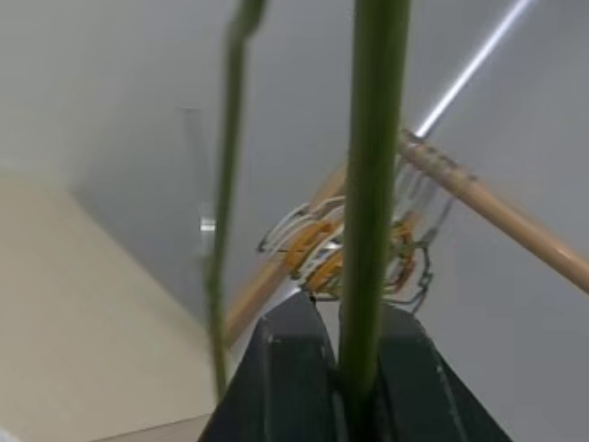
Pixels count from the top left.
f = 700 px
Q: I'd like to know the distance between the spot at 359,155 and the spot at 369,181. I need it in mm. No need to be exact. Reply in plain English.
A: Around 3mm.
Q: The spot at 125,261 and the spot at 359,155: which is further from the camera? Reply in plain English.
A: I think the spot at 125,261.
Q: Okay, the spot at 282,387 versus the spot at 259,272: which one's closer to the camera? Reply in plain English.
A: The spot at 282,387 is in front.
Q: Out of the spot at 387,357 and the spot at 554,240, which one is the farther away? Reply in plain English.
A: Looks like the spot at 554,240.
